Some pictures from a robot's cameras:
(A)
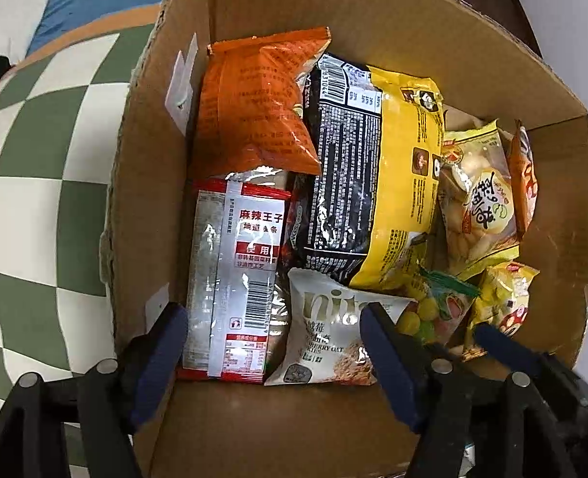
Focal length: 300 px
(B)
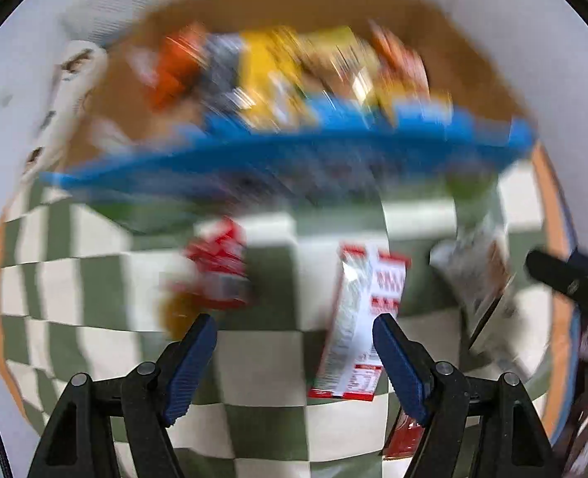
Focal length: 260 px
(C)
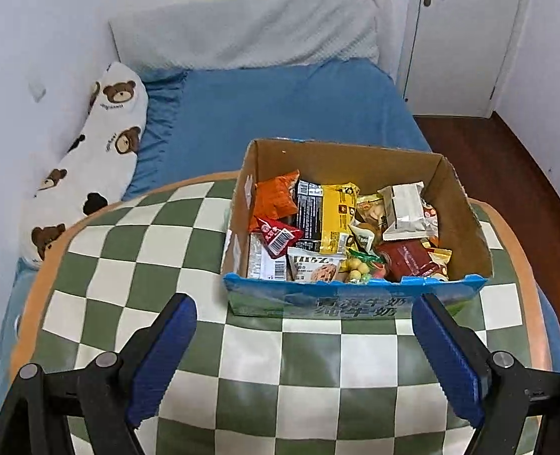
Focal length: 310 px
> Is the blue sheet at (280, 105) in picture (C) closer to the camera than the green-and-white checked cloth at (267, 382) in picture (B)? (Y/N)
N
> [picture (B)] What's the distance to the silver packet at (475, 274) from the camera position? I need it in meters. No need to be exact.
~0.19 m
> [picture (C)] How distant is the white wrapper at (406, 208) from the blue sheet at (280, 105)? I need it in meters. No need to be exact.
~1.02 m
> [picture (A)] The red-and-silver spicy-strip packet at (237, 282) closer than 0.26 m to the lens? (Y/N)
Y
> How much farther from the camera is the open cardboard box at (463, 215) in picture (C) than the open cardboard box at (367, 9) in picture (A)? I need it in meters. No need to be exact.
0.29 m
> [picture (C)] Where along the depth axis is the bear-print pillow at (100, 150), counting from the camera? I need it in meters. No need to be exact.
~1.09 m
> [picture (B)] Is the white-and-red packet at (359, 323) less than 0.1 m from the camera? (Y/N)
N
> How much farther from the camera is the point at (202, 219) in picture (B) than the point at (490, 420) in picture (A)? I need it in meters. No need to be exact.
0.13 m
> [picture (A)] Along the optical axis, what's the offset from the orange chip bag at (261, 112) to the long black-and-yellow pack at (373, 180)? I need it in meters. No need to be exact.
~0.03 m
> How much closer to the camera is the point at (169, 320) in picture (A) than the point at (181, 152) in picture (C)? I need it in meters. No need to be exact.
1.06 m
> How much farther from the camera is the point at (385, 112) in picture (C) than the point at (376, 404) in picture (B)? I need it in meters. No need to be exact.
1.03 m
